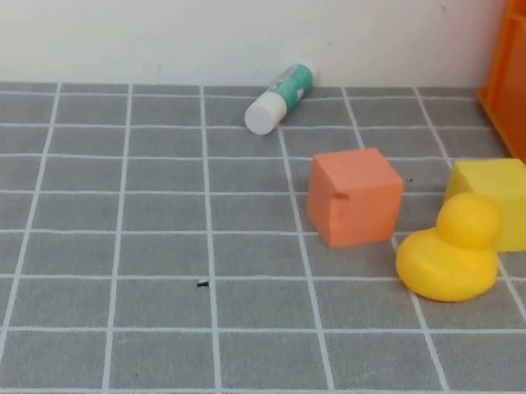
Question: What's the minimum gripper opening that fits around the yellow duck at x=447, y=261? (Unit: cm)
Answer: 5.5 cm

